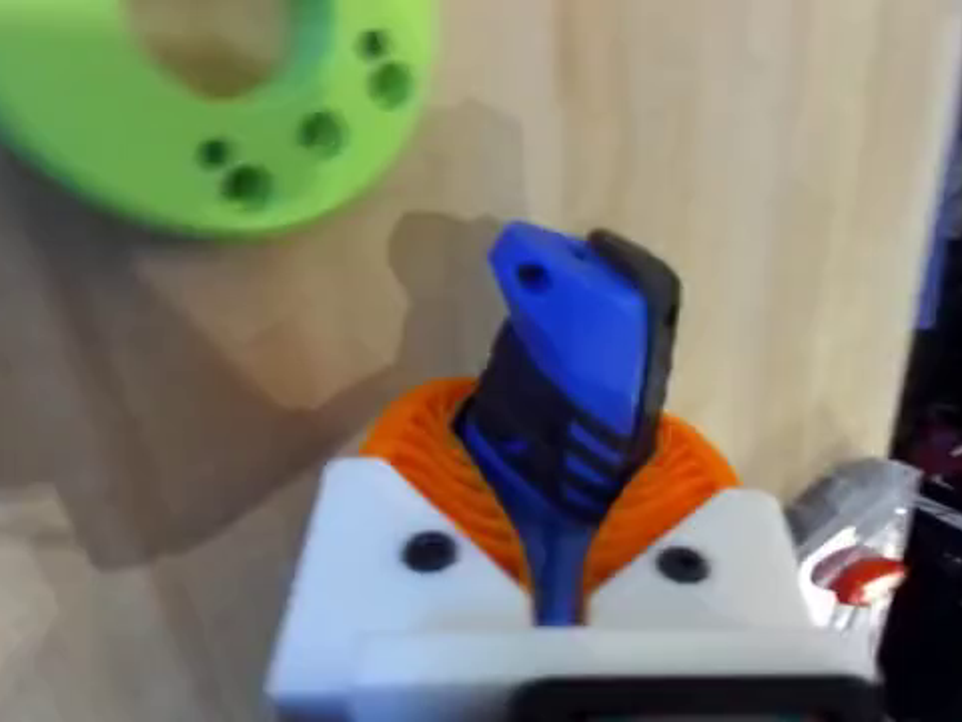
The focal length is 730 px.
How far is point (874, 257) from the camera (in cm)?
41.4
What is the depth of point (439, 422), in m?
0.17
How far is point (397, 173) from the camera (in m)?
0.19
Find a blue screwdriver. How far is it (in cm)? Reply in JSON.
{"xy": [566, 362], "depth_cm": 16.9}
